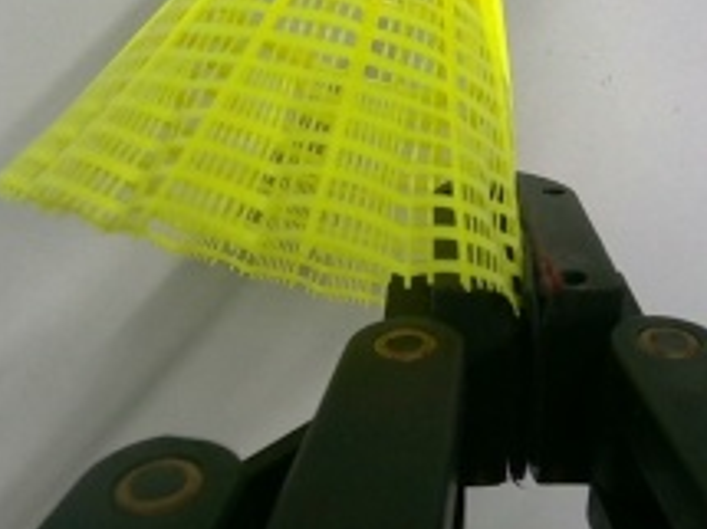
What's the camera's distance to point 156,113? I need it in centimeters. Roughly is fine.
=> about 9 cm
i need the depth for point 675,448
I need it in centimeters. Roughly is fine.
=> about 6 cm
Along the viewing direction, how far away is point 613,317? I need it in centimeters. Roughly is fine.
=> about 8 cm
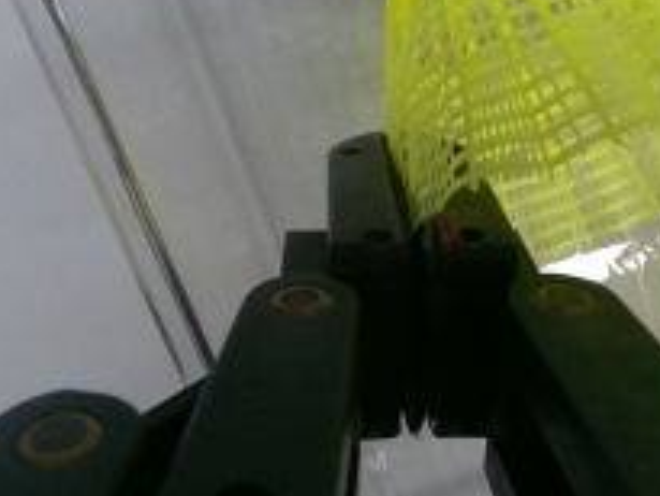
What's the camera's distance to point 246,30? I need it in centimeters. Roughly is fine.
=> about 13 cm
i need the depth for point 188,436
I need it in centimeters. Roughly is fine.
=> about 6 cm
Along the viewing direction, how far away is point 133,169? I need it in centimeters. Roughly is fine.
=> about 14 cm
